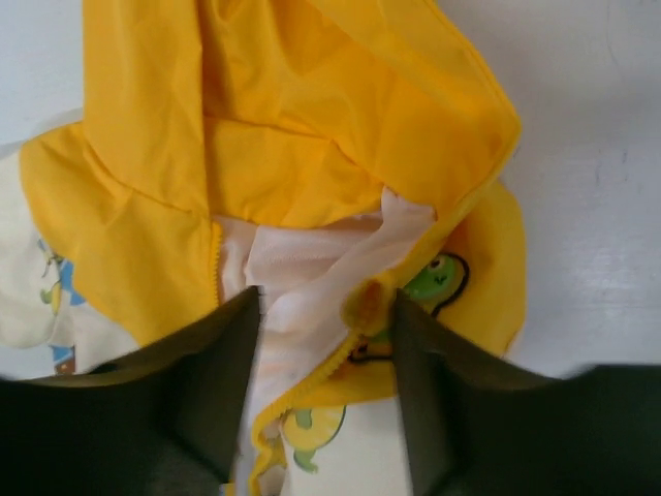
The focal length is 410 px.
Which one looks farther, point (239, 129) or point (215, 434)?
point (239, 129)

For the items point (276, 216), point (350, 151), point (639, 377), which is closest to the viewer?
point (639, 377)

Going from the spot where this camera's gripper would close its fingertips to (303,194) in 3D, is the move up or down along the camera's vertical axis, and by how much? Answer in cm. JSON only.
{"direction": "up", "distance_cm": 4.6}

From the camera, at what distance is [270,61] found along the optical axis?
0.650 feet

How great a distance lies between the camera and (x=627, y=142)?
0.183 meters

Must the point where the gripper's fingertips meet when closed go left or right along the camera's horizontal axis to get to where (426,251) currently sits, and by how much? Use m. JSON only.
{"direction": "right", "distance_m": 0.040}

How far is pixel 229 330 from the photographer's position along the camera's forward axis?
0.351 feet

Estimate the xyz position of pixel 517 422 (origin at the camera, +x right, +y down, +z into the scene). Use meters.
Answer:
(0.021, 0.021, 0.048)

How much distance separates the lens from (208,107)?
0.225 m

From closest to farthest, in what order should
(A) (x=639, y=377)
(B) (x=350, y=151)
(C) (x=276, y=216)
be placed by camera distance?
(A) (x=639, y=377)
(B) (x=350, y=151)
(C) (x=276, y=216)

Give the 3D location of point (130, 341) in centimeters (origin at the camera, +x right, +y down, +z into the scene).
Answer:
(-16.2, 7.5, 31.2)

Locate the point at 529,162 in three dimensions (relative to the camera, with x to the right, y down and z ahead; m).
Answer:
(0.093, -0.040, 0.197)

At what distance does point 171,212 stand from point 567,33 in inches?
8.80

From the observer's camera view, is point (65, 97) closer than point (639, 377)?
No

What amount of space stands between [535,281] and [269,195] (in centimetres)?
15.5

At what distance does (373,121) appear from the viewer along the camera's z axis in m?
0.190

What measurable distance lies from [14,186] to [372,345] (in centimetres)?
29.3

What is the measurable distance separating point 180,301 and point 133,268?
0.116 feet

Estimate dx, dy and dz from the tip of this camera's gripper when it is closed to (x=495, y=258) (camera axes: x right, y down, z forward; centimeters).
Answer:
(6.9, -1.3, 1.6)

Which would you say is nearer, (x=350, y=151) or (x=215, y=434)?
(x=215, y=434)

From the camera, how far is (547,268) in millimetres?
212

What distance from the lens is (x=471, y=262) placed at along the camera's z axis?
168 mm

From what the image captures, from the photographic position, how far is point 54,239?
260mm

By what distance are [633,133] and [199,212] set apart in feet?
0.744

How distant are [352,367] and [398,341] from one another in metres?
0.042

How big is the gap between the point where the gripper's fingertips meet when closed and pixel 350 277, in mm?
34

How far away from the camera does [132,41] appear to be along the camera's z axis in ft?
0.677
